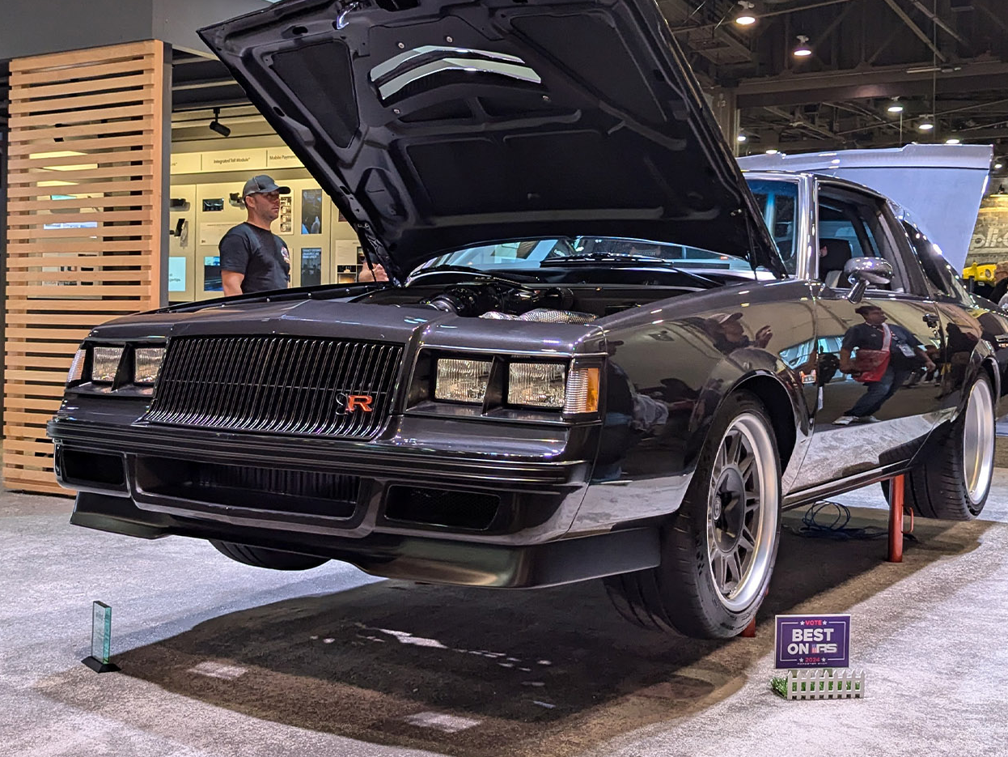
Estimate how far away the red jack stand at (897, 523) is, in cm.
509.4
